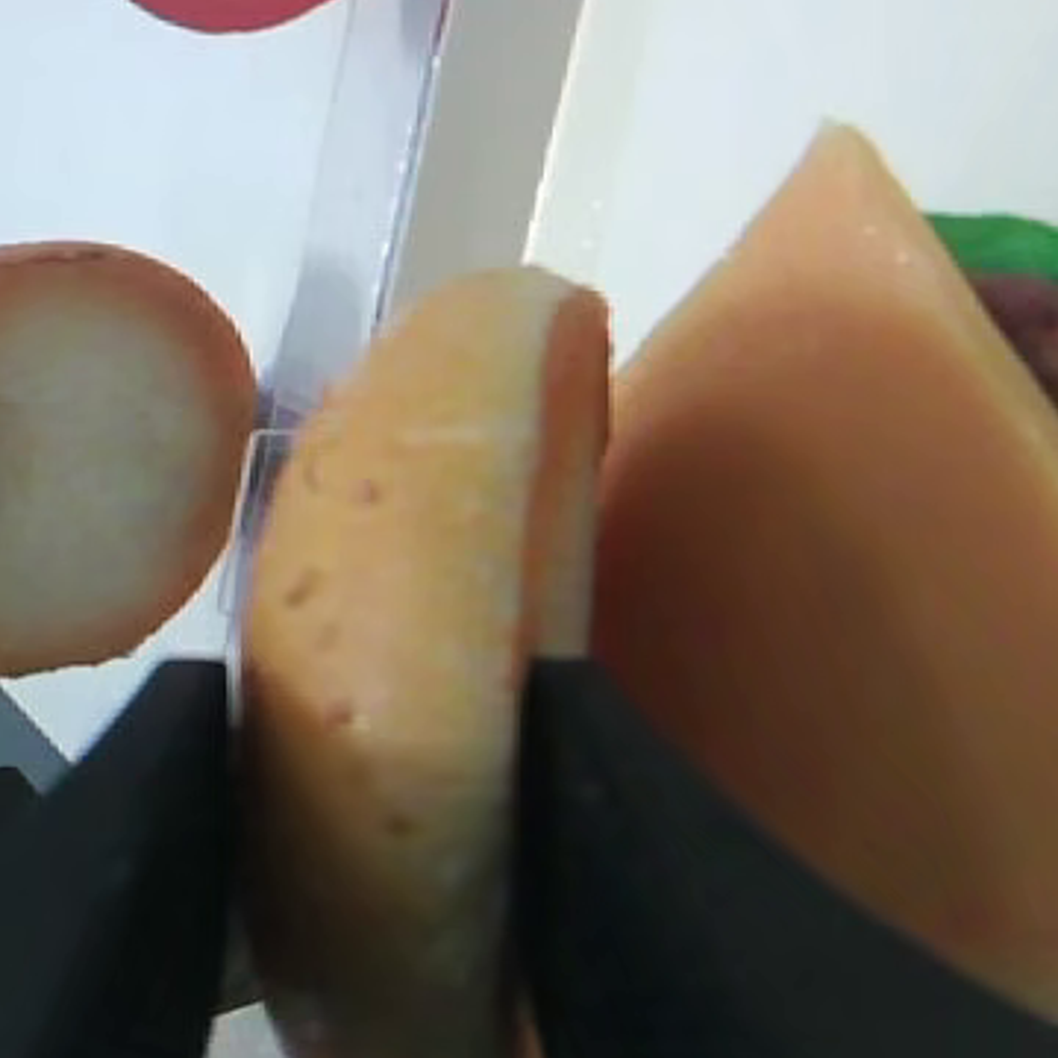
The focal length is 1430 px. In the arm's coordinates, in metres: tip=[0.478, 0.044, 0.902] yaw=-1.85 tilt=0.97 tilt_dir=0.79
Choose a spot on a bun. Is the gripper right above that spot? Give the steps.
Bun: at (27, 451)
Spot straight below the gripper: (777, 699)
Gap right in the picture ≈ -0.177 m
Gap up in the picture ≈ 0.032 m
Picture right, in the arm's axes = (cos(yaw), sin(yaw)) = (cos(-1.85), sin(-1.85)) = (-0.276, -0.961)
Picture up, in the arm's axes = (-sin(yaw), cos(yaw)) = (0.961, -0.276)
Move = gap right × picture right + gap up × picture up = -0.177 × (-0.276, -0.961) + 0.032 × (0.961, -0.276) = (0.080, 0.161) m
New position = tip + move = (0.478, 0.044) + (0.080, 0.161) = (0.558, 0.205) m
Length of the move = √(0.080² + 0.161²) = 0.180 m
Lined up (within 0.02 m)? 0.180 ≥ 0.02, so no
